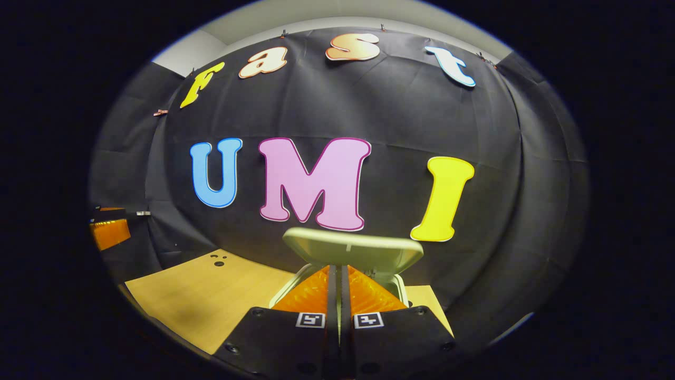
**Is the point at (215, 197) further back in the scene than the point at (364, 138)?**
Yes

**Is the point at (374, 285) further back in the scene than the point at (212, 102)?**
No

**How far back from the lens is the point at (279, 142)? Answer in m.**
0.465 m

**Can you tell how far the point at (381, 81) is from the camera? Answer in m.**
0.384 m

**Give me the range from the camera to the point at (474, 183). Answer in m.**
0.375 m

